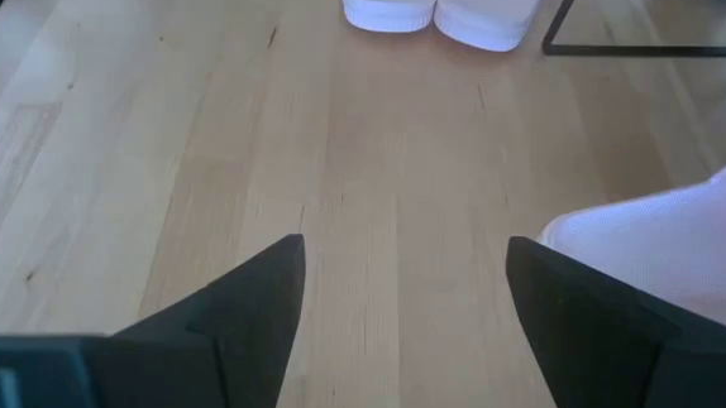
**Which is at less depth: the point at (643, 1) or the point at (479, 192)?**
point at (479, 192)

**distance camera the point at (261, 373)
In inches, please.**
3.3

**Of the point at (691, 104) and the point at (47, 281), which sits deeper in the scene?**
point at (691, 104)

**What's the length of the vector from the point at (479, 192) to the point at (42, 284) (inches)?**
10.4

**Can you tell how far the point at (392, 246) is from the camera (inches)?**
9.7

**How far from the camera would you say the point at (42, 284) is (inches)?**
9.0

